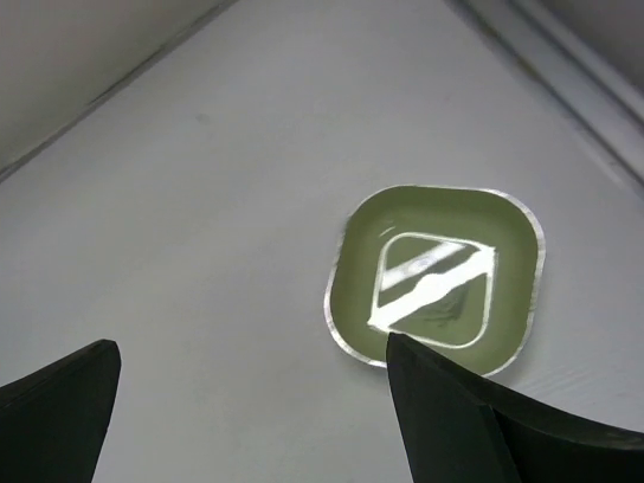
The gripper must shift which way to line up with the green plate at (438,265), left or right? Right.
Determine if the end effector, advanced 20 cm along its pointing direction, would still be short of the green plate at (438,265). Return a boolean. False
